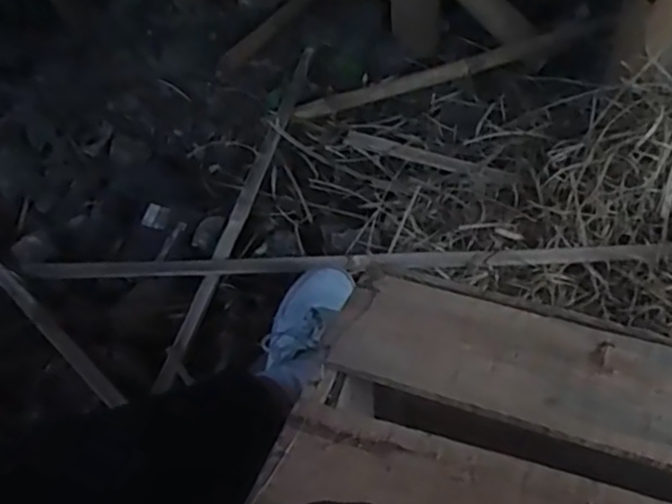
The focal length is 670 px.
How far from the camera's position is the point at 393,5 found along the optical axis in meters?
1.288

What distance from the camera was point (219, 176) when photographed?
1150mm

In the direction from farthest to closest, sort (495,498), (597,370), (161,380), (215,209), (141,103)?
1. (141,103)
2. (215,209)
3. (161,380)
4. (597,370)
5. (495,498)

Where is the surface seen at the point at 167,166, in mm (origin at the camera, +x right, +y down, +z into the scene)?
(-276, -140, 1125)

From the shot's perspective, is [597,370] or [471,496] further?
[597,370]

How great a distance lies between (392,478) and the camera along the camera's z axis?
36.9cm

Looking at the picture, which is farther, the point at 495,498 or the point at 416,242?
the point at 416,242

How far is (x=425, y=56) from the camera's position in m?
1.331

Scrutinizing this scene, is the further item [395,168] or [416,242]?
[395,168]

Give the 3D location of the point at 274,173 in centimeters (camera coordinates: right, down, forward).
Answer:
(-9.9, -12.8, 111.5)

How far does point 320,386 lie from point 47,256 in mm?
780

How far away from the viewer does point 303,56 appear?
4.317 ft

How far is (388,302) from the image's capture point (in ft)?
1.547

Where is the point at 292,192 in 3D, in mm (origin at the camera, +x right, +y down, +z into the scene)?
(-69, -96, 1093)

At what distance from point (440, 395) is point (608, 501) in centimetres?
11.0

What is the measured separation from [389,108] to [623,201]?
0.484m

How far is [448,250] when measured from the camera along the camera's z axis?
0.943 meters

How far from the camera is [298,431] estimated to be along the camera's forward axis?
0.397m

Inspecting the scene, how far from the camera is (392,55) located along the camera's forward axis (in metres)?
1.305

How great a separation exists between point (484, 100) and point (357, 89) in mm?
237

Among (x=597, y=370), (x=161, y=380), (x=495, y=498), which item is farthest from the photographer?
(x=161, y=380)

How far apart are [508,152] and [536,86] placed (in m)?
0.217

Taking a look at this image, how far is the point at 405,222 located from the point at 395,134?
10.52 inches
